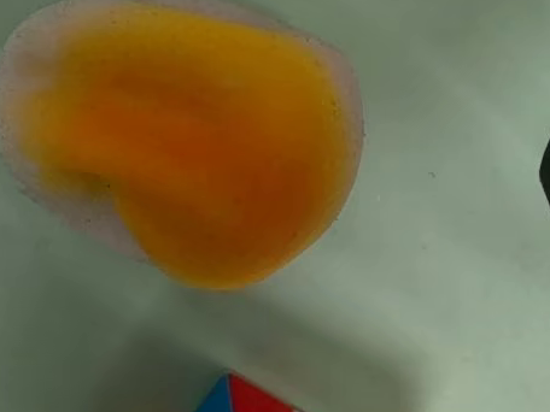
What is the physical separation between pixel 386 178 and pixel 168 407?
0.072m

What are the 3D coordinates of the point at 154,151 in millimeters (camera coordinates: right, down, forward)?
(-19, -8, 119)

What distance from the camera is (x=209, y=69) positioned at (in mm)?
116

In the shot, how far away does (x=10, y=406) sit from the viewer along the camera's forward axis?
17.5 cm

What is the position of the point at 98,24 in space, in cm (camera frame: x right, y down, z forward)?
(-2.7, -2.7, 11.5)

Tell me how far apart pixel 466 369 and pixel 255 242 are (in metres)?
0.083

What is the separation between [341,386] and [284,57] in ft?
0.304

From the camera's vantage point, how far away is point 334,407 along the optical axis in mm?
187

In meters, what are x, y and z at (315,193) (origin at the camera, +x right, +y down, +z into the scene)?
(0.006, -0.002, 0.128)

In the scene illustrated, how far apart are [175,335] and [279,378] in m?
0.026

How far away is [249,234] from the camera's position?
12.6cm

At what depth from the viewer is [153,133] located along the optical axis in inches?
4.66

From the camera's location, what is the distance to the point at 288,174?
4.88 inches

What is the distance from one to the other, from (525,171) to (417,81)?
0.103 ft

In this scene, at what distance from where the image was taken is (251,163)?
121 mm

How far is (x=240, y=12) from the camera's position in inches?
6.04

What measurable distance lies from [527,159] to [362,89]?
39 millimetres

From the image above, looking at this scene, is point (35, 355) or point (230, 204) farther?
point (35, 355)

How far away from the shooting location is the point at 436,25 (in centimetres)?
16.1

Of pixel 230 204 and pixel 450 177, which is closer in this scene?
pixel 230 204
